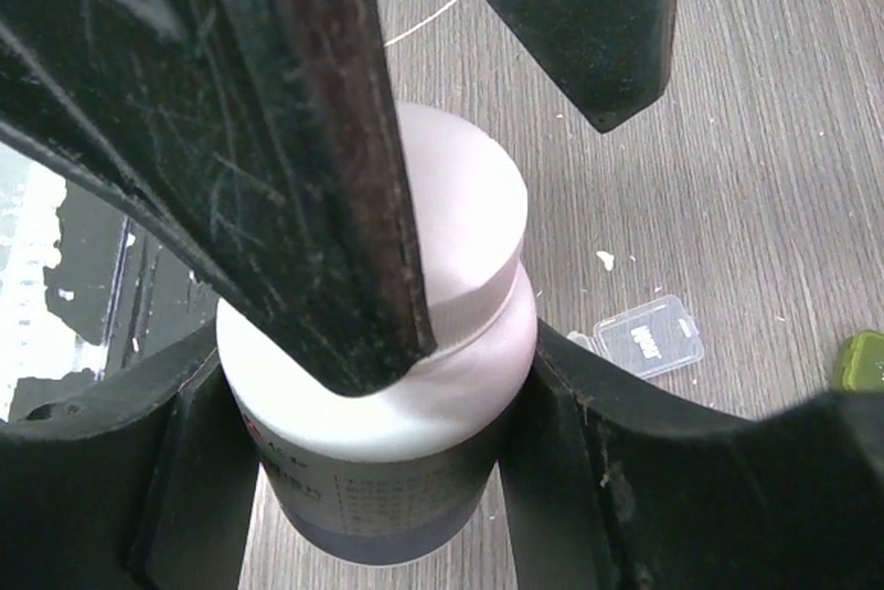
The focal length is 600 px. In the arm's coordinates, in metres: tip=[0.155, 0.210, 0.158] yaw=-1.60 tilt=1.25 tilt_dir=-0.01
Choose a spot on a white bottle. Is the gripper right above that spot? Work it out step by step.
White bottle: at (377, 476)
Where the gripper would land: (405, 380)
Offset right in the picture ≈ 0.004 m
Offset up in the picture ≈ -0.039 m
Picture right, in the arm's axes = (cos(yaw), sin(yaw)) = (cos(-1.60), sin(-1.60)) = (-0.029, -1.000)
Picture up, in the arm's axes = (-sin(yaw), cos(yaw)) = (1.000, -0.029)
Move = offset right × picture right + offset up × picture up = 0.004 × (-0.029, -1.000) + (-0.039) × (1.000, -0.029) = (-0.039, -0.003) m
Goal = tip + move = (0.155, 0.210) + (-0.039, -0.003) = (0.116, 0.207) m
Length of the move = √((-0.039)² + (-0.003)²) = 0.039 m
Lined up (within 0.02 m)? 0.039 ≥ 0.02, so no
